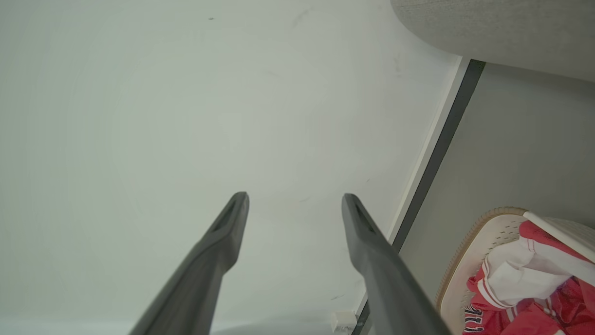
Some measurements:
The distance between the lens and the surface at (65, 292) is 74 cm.
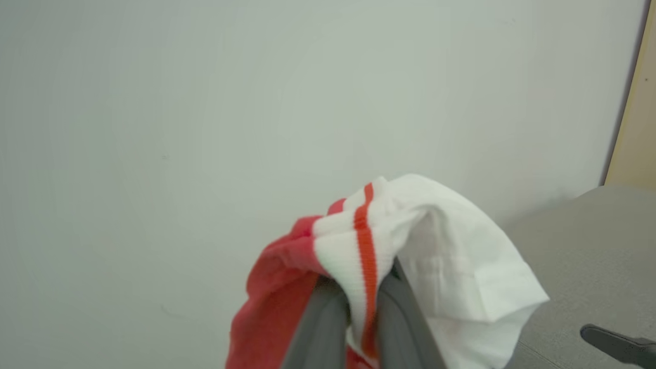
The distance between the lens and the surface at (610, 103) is 110 cm.
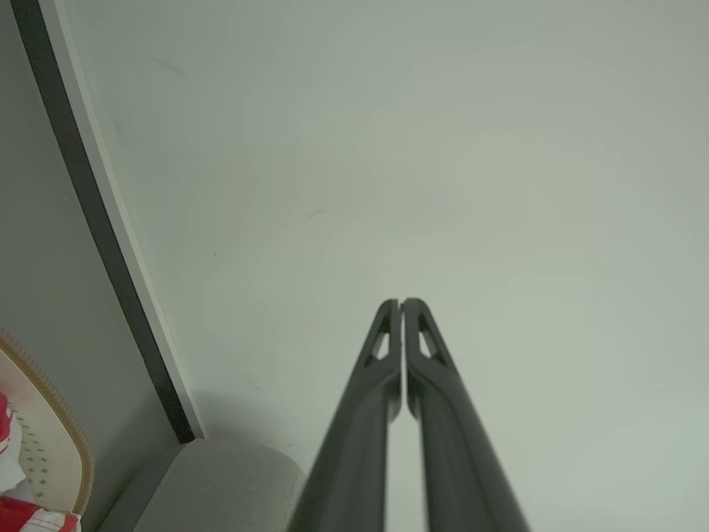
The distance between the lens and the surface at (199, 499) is 62 cm.
